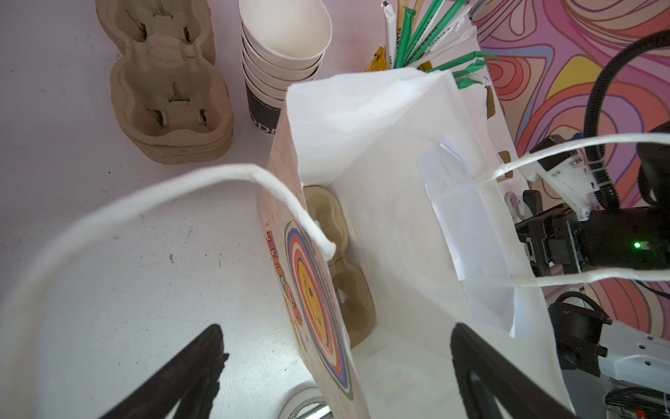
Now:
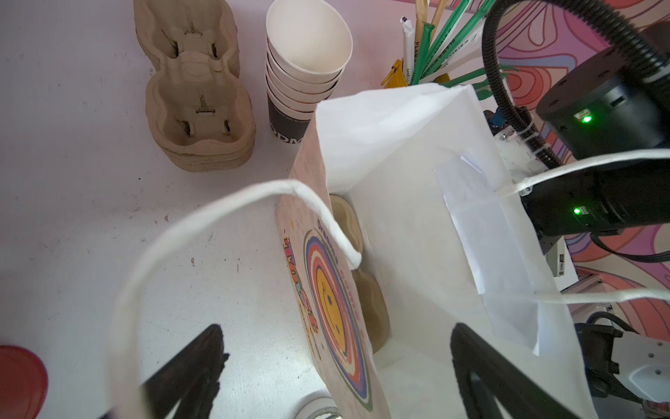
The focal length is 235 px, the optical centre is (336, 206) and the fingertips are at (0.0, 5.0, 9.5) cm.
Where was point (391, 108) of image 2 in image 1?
[368, 93]
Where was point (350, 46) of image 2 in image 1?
[329, 31]
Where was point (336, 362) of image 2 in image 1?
[320, 353]
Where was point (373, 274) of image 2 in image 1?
[358, 264]
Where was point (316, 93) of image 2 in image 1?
[295, 80]
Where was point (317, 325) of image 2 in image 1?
[301, 318]
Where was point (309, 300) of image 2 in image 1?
[293, 293]
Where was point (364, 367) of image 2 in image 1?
[344, 357]
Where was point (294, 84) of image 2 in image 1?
[272, 70]
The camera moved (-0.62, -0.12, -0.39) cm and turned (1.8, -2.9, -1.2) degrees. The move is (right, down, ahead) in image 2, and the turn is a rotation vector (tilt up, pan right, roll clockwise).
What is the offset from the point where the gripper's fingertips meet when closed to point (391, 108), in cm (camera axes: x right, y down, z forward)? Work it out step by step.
Same point in image 1: (368, 93)
Lens distortion: small
Without the rotation = (368, 93) rotated by (-1.8, 2.9, 1.2) degrees = (382, 102)
Disparity in x = 382 − 391 = -9 px, too small to triangulate
Depth by eye ≈ 14.4 cm
Right of the camera ≈ 3.4 cm
Down from the camera ≈ -5.7 cm
Offset = (right, down, depth) − fingertips = (3.4, -5.7, 14.4) − (0.0, 5.0, 9.5) = (3.4, -10.7, 4.9) cm
Between the fingers? no
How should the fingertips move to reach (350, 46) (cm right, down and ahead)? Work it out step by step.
Same point in image 1: (329, 31)
Lens distortion: small
Without the rotation = (329, 31) rotated by (-1.8, 2.9, 1.2) degrees = (344, 42)
Disparity in x = 344 − 350 = -6 px, too small to triangulate
Depth by eye ≈ 24.8 cm
Right of the camera ≈ 1.5 cm
Down from the camera ≈ -15.8 cm
Offset = (right, down, depth) − fingertips = (1.5, -15.8, 24.8) − (0.0, 5.0, 9.5) = (1.5, -20.8, 15.3) cm
Between the fingers? no
